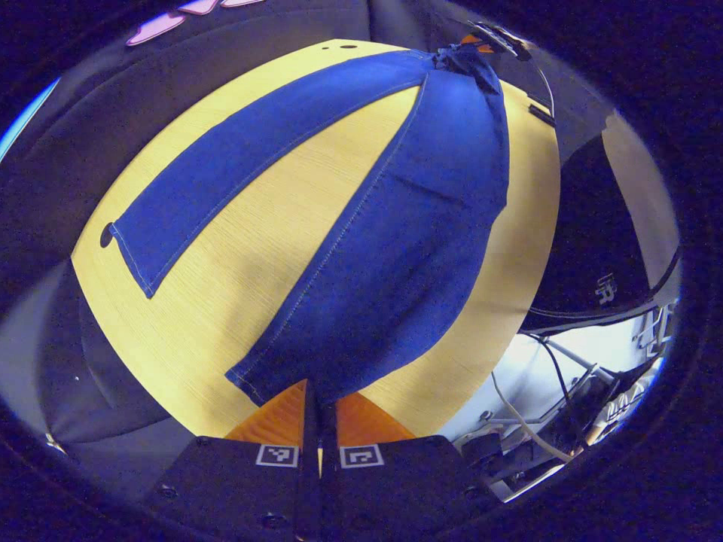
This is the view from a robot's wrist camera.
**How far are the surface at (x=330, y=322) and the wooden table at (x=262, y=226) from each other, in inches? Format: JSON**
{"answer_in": 5.5}

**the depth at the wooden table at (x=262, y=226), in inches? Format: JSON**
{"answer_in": 9.7}

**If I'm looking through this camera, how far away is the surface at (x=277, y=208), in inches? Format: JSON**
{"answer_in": 9.9}

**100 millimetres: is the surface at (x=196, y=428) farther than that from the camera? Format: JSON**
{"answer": true}

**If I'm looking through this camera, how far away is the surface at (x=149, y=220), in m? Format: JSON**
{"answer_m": 0.235}

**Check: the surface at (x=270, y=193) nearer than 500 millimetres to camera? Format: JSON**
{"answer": true}

